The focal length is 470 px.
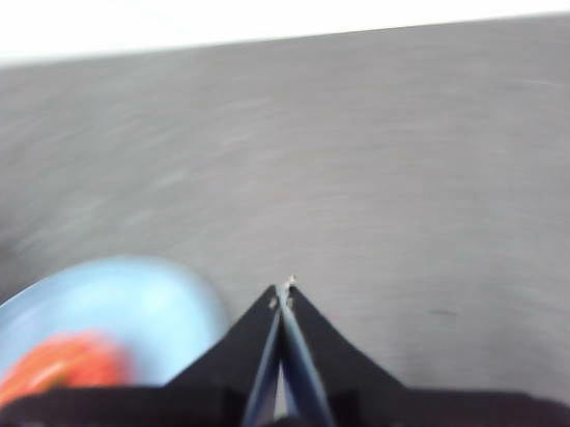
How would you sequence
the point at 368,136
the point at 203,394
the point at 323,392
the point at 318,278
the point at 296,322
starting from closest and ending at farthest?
1. the point at 203,394
2. the point at 323,392
3. the point at 296,322
4. the point at 318,278
5. the point at 368,136

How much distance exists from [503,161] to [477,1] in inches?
14.58

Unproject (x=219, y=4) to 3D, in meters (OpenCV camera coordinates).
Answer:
(-0.100, -0.318, 0.709)

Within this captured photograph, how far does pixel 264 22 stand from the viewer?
72.7cm

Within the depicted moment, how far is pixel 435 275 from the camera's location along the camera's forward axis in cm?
37.4

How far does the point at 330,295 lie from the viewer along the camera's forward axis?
1.211 feet

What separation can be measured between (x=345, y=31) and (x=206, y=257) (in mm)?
486

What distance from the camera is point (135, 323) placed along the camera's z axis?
36.4 centimetres

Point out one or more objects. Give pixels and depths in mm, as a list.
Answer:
- plate [140, 303]: 374 mm

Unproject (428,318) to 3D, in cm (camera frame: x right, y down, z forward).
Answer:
(10.5, 7.7, 34.6)

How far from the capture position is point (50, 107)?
24.96 inches

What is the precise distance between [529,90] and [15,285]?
58.2cm

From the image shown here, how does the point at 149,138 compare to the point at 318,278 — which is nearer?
the point at 318,278

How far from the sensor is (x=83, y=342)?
0.29 m

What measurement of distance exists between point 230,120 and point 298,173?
0.14m

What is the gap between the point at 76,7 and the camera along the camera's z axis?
708mm

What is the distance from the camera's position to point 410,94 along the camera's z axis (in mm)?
575

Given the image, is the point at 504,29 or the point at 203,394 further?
the point at 504,29
